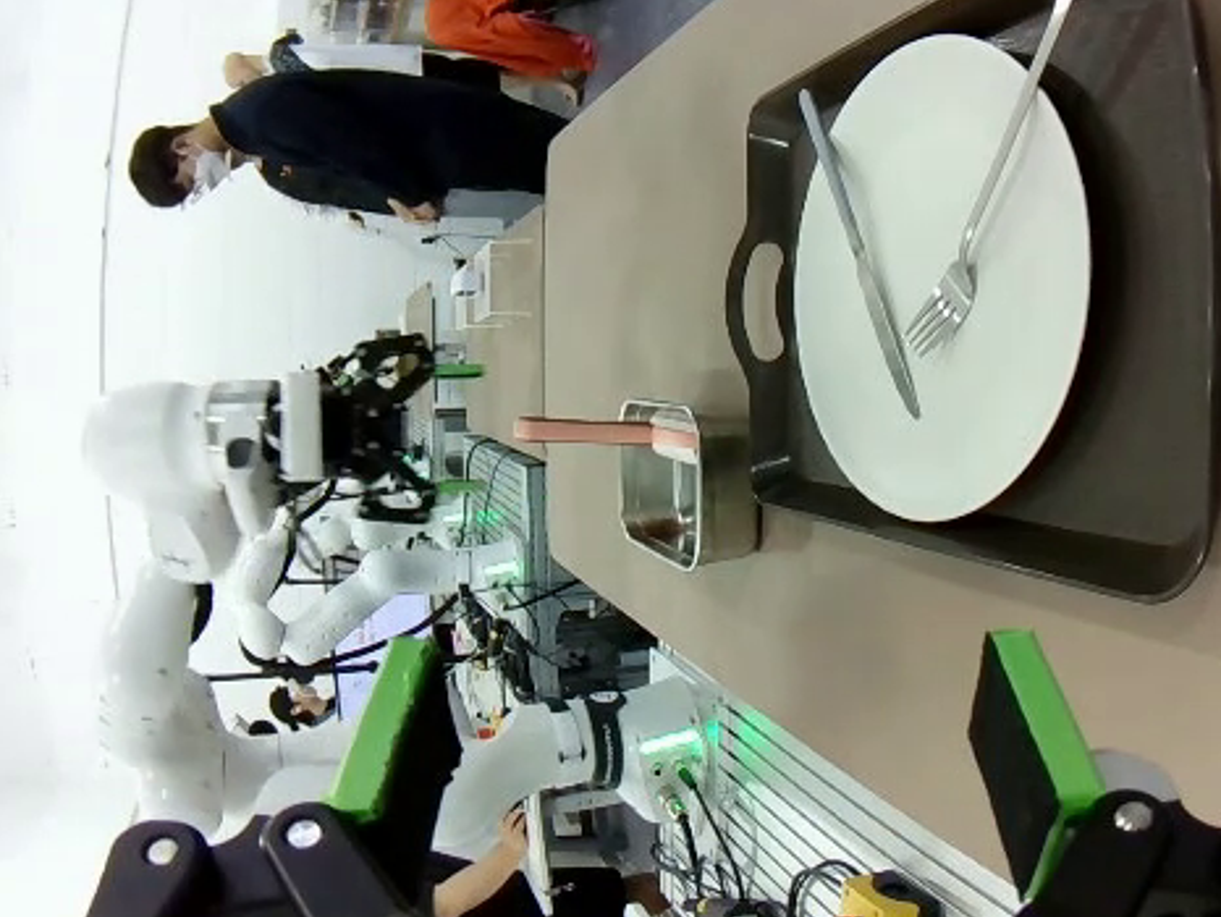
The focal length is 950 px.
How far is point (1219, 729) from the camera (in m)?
0.346
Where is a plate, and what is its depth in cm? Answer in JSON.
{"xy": [965, 365], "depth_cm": 47.9}
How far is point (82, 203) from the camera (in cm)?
369.1
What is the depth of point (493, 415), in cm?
267.5
